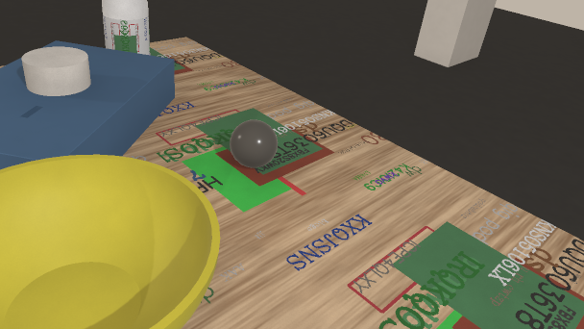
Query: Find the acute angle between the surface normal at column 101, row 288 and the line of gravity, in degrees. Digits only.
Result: 0
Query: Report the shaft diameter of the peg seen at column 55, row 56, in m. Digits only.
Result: 0.05
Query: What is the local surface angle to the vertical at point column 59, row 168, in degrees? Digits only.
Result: 8
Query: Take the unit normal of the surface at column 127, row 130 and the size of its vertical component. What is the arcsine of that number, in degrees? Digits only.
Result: 0
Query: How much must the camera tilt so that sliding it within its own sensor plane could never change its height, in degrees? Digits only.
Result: 58
